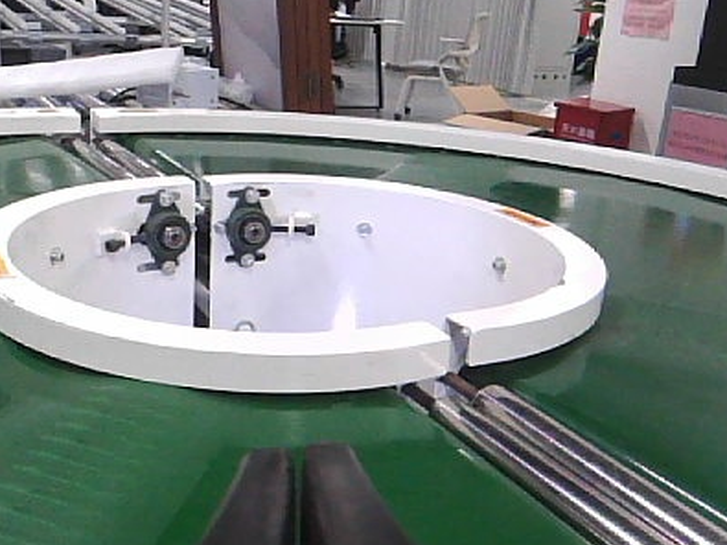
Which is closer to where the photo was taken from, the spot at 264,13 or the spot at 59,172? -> The spot at 59,172
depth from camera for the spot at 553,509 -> Approximately 0.567 metres
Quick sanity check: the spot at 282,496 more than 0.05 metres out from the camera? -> Yep
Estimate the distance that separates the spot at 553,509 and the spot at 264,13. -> Approximately 1.789 metres
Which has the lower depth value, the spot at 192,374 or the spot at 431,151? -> The spot at 192,374
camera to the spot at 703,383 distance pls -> Approximately 0.779 metres
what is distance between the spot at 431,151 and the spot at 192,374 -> Approximately 1.109 metres
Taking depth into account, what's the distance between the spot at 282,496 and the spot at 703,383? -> Approximately 0.738 metres
